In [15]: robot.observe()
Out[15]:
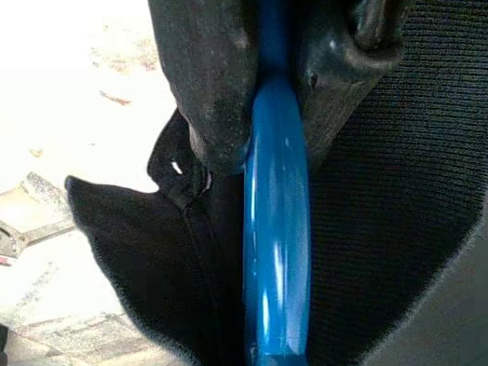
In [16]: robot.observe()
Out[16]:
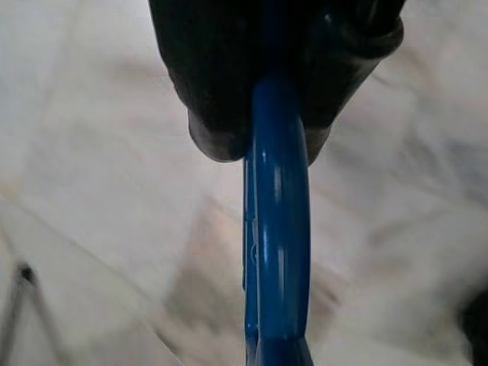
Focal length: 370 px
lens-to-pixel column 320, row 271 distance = 25.9 inches
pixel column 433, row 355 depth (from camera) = 29.9 inches
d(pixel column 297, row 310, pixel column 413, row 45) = 25.8 inches
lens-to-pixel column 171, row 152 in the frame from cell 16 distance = 24.7 inches
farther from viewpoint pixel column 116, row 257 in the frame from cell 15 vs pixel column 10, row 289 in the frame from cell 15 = Pixel column 10, row 289 in the frame from cell 15
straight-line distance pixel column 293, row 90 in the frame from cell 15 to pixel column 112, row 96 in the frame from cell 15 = 30.6 inches
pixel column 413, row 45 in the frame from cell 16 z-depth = 23.8 inches
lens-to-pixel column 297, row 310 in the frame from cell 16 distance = 2.4 inches
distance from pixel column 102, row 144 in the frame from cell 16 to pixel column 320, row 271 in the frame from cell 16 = 17.0 inches
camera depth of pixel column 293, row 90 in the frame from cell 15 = 2.5 inches
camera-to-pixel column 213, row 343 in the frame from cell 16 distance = 26.2 inches
